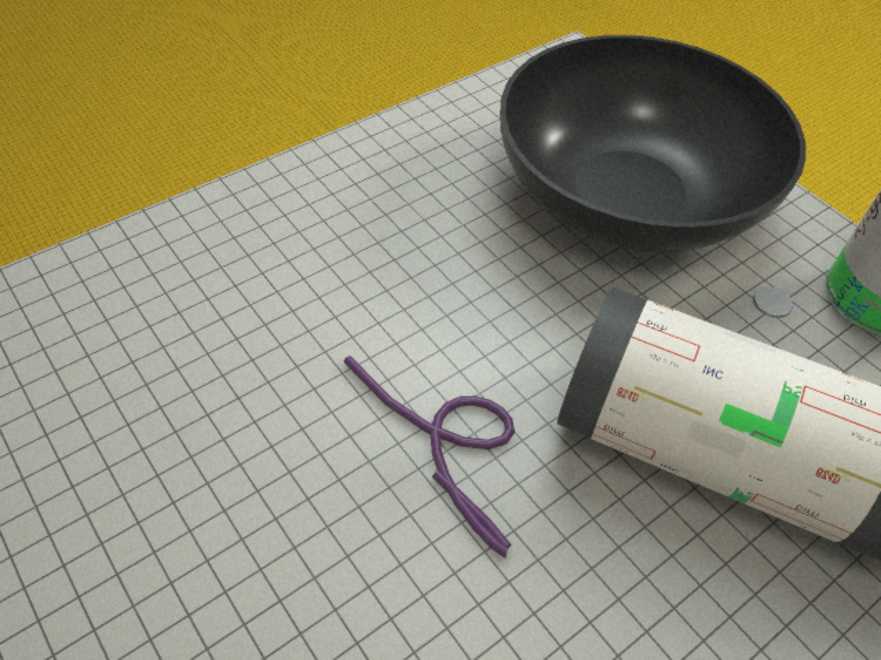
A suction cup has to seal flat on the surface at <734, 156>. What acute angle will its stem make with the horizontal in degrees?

47

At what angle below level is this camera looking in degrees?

52

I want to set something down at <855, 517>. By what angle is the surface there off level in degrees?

74

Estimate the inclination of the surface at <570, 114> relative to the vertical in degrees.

47

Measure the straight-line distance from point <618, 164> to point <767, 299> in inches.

5

